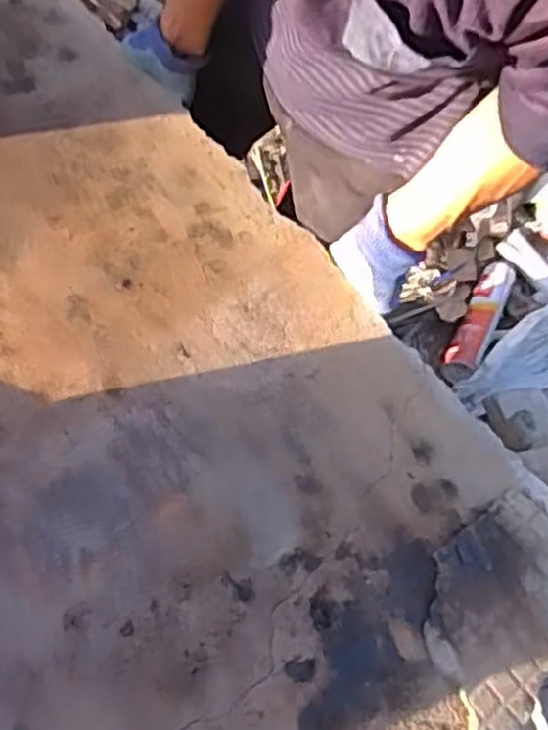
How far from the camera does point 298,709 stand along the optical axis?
66.6cm

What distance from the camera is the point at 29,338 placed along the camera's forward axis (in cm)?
76.1

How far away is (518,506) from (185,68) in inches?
24.71

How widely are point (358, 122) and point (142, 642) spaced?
0.554 metres

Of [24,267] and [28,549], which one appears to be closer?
[28,549]

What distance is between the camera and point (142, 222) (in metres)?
0.856

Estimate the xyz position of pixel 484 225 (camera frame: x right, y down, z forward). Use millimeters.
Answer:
(447, -293, 1755)

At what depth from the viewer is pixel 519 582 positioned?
0.775 m

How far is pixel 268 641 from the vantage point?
68.4 centimetres

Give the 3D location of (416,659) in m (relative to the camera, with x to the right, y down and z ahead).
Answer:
(0.134, 0.290, 0.716)

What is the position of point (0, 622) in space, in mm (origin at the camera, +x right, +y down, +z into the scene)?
(-258, 244, 636)

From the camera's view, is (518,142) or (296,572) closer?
(518,142)

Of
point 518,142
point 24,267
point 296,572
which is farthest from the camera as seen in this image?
point 24,267

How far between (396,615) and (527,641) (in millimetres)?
130

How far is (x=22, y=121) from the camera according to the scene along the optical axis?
92.3 centimetres

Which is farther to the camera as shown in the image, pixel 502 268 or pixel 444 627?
pixel 502 268

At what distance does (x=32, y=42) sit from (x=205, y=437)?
56.4cm

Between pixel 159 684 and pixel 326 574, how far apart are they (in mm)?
196

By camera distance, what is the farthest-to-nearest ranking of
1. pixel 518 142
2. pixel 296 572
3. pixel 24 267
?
pixel 24 267
pixel 296 572
pixel 518 142

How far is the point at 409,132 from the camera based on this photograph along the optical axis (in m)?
0.776

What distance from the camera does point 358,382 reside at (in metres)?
0.829

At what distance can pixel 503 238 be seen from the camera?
1.781 meters

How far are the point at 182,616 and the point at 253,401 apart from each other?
0.787ft
